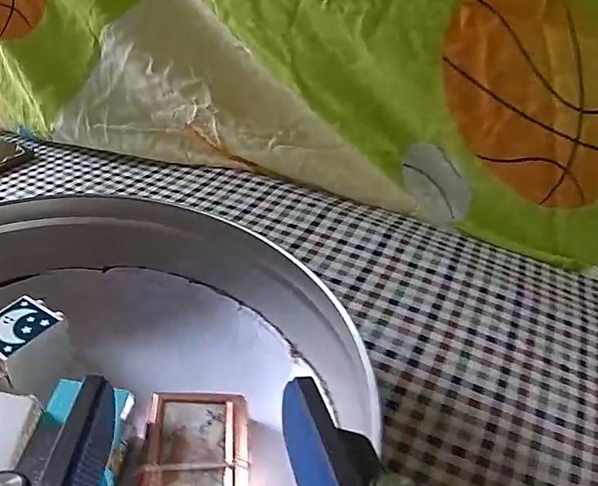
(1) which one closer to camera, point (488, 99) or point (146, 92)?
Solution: point (488, 99)
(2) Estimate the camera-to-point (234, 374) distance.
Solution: around 23.9 cm
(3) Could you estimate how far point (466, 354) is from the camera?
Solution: around 28.6 cm
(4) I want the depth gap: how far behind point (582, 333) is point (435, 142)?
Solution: around 6.3 cm
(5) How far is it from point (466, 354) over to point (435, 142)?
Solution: around 16.8 cm
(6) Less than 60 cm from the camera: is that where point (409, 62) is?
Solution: yes
